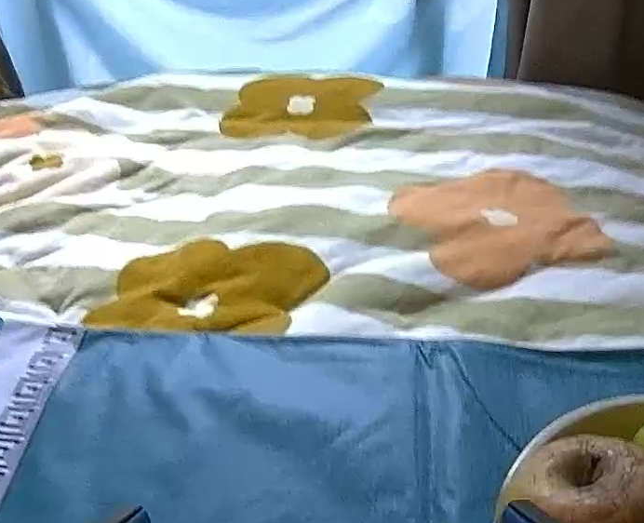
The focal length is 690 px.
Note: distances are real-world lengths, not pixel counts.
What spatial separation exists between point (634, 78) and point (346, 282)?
979 mm

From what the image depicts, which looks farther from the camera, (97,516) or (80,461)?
(80,461)

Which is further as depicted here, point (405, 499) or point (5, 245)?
point (5, 245)

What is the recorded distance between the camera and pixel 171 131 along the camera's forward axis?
1153mm

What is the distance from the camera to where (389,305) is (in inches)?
30.08

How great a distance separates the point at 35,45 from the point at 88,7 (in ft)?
0.568

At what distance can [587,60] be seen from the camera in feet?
4.499

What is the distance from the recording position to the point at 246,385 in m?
0.396

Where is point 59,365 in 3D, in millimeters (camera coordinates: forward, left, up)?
(414, 167, -62)

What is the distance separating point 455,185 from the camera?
0.962m

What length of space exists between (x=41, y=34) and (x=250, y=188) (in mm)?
950

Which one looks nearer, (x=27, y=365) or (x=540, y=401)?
(x=540, y=401)

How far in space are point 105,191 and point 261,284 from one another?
0.358 metres

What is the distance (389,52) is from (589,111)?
0.547 meters

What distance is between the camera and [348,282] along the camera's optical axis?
30.96 inches

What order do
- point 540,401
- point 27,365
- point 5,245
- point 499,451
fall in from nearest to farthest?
point 499,451, point 540,401, point 27,365, point 5,245

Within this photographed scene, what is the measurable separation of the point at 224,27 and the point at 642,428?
4.714ft

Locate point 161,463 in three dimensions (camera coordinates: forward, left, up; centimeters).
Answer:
(34.9, 8.5, -10.5)

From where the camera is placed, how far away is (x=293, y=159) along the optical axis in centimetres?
104.6

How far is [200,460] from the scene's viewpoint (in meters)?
0.350

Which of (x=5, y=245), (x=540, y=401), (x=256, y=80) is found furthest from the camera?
(x=256, y=80)

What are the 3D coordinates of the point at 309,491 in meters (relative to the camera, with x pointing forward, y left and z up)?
(0.332, 0.006, -0.114)

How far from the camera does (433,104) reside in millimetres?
1170
